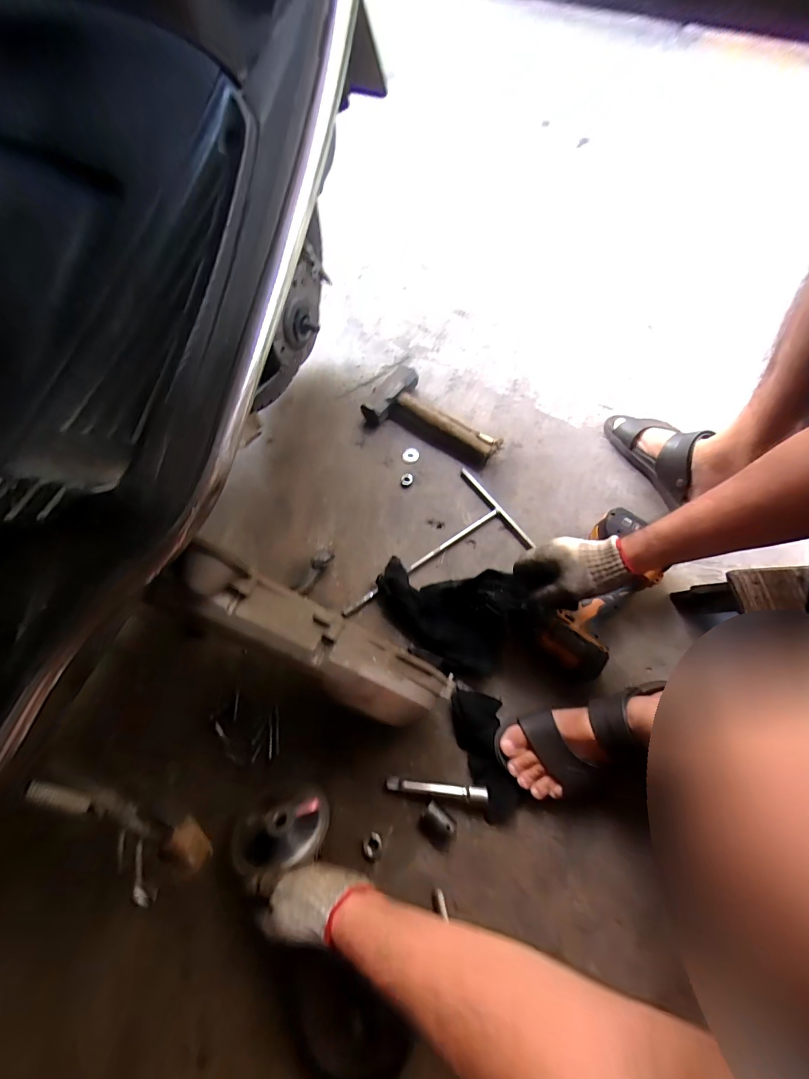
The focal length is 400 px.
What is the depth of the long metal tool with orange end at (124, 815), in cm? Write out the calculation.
Edge pixels: (32, 780), (210, 856)
Physical size ≈ 17.6 cm
Apparent size = √((210 − 32)² + (856 − 780)²) = 194 px
Depth = focal length × physical size / apparent size = 400 × 17.6 / 194 = 36.3 cm
